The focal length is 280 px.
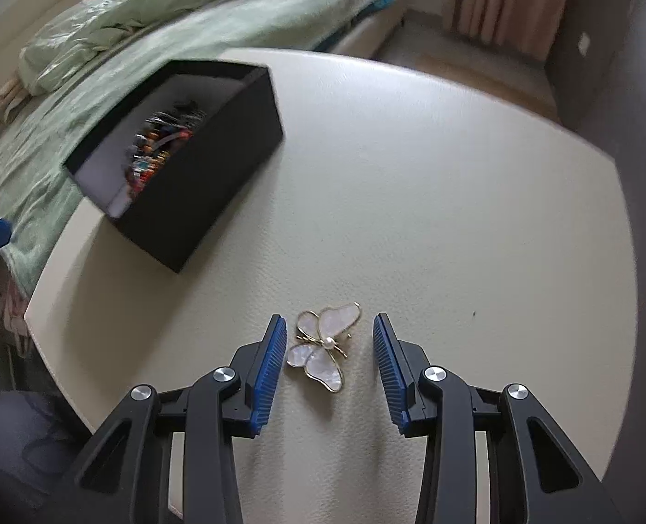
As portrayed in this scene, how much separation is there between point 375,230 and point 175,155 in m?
0.105

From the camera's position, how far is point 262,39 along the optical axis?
0.993 feet

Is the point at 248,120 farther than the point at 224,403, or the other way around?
the point at 248,120

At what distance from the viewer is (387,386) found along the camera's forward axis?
89 mm

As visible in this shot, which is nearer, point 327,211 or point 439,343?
point 439,343

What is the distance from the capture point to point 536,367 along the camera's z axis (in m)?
0.106

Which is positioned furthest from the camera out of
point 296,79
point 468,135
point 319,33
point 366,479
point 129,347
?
point 319,33

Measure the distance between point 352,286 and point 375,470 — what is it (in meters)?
0.088

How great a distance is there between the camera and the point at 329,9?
1.313 ft

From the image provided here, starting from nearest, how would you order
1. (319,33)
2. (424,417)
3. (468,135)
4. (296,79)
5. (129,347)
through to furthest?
(424,417), (129,347), (468,135), (296,79), (319,33)

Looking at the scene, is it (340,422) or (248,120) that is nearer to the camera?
(340,422)

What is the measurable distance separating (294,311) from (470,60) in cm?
141.0

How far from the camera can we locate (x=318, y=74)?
208mm

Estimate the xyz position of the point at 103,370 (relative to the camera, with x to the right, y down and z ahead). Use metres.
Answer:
(-0.130, 0.066, 0.121)

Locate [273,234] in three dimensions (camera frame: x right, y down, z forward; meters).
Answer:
(-0.026, -0.015, 0.149)

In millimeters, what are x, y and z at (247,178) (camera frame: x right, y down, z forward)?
(-47, -51, 165)

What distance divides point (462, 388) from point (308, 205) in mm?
120

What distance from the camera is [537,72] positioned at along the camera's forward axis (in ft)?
2.979

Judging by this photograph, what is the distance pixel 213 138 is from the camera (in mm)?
122

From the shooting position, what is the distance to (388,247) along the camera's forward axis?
14.1 centimetres

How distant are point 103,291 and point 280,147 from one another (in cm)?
15.2

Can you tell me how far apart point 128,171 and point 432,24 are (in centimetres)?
169.6

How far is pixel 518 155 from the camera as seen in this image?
158 mm
